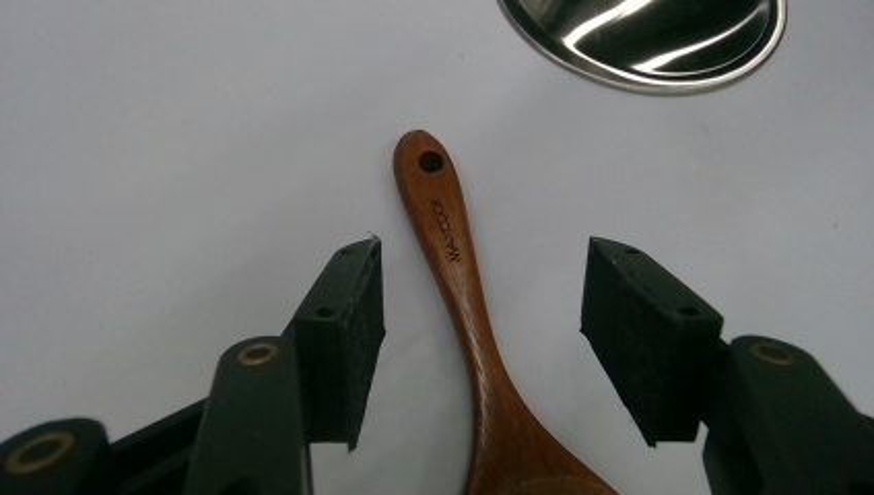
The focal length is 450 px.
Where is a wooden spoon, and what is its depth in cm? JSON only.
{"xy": [522, 465], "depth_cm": 13.1}
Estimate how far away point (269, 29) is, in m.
0.211
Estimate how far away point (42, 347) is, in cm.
15.1
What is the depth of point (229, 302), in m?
0.159
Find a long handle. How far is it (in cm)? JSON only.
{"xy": [425, 176], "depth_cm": 16.6}
